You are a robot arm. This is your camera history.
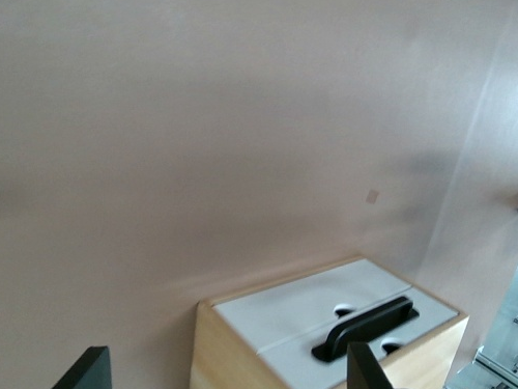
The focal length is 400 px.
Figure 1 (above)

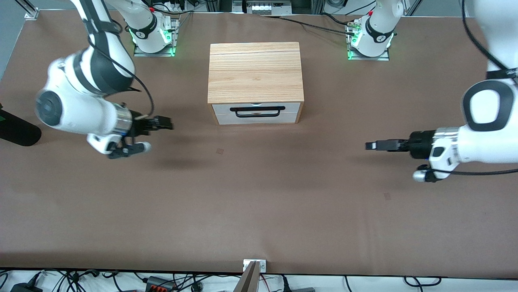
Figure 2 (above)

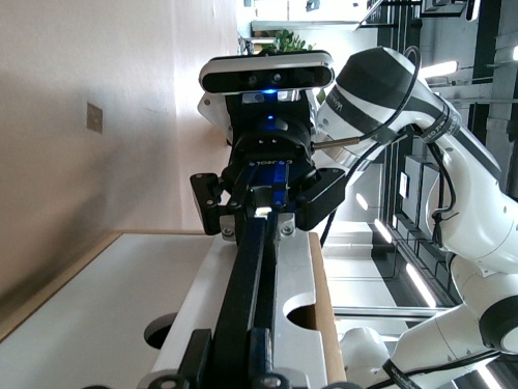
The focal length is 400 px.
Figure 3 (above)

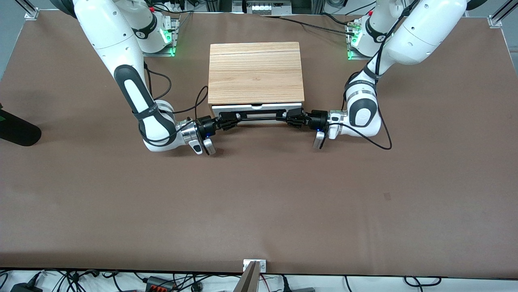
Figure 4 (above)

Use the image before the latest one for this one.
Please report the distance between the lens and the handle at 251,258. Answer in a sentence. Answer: The handle at 251,258 lies at roughly 7.8 inches from the camera.
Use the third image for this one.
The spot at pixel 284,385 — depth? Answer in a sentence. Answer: The spot at pixel 284,385 appears at a camera distance of 4.5 inches.
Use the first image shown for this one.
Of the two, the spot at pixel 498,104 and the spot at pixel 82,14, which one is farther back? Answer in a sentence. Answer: Of the spot at pixel 498,104 and the spot at pixel 82,14, the more distant from the viewpoint is the spot at pixel 498,104.
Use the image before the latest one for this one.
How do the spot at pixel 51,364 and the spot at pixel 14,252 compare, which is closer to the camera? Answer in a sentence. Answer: In the comparison between the spot at pixel 51,364 and the spot at pixel 14,252, the closer to the camera is the spot at pixel 51,364.
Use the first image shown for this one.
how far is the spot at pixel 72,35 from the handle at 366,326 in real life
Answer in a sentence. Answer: The Euclidean distance from the handle at 366,326 to the spot at pixel 72,35 measures 17.3 inches.
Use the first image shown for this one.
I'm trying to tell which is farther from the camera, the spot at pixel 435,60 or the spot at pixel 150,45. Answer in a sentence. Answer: Comparing the spot at pixel 150,45 and the spot at pixel 435,60, the more distant object is the spot at pixel 435,60.
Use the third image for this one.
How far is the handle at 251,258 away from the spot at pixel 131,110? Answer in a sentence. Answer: Measured in 3D, the distance from the handle at 251,258 to the spot at pixel 131,110 is 12.7 inches.
